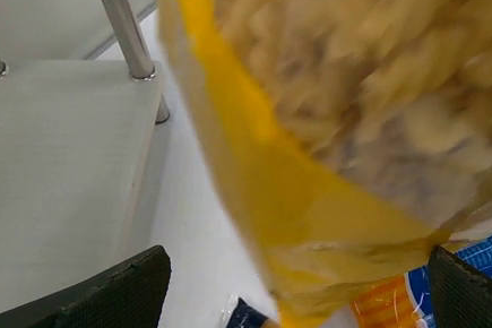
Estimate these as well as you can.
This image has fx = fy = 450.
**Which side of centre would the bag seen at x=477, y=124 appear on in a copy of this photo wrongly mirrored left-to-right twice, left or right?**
right

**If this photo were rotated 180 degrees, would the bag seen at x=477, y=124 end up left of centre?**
yes

